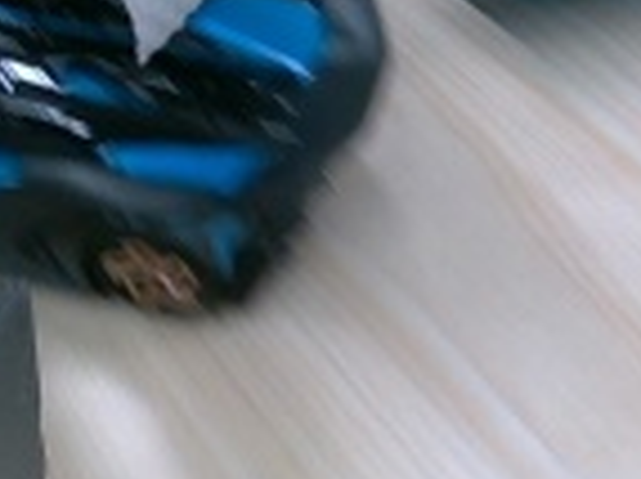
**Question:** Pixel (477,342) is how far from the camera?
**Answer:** Roughly 17.0 cm.

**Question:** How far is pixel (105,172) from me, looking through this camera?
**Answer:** Roughly 15.8 cm.

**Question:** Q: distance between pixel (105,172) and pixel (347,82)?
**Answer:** Roughly 4.3 cm.

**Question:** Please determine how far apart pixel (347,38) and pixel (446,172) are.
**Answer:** Roughly 3.9 cm.

